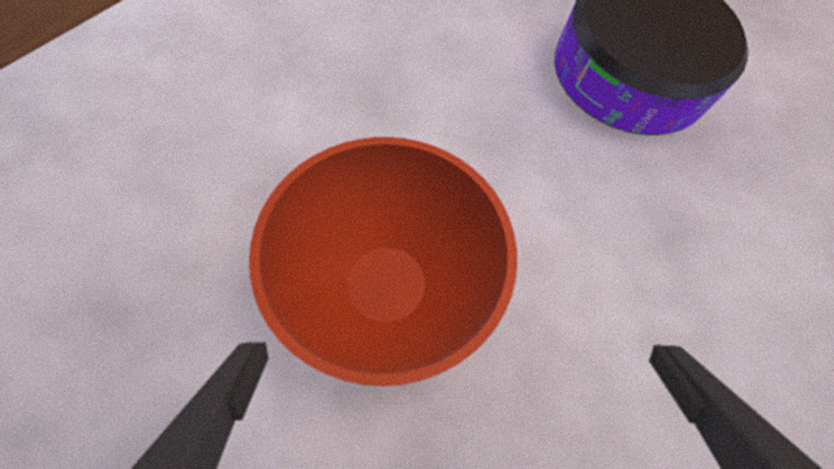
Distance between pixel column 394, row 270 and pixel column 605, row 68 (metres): 0.132
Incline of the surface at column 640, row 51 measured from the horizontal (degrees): 0
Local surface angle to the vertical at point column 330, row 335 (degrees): 38
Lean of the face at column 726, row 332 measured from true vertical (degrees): 90
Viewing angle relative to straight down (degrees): 24
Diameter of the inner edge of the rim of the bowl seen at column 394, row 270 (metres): 0.082
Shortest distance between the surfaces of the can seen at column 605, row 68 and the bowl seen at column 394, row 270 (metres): 0.091
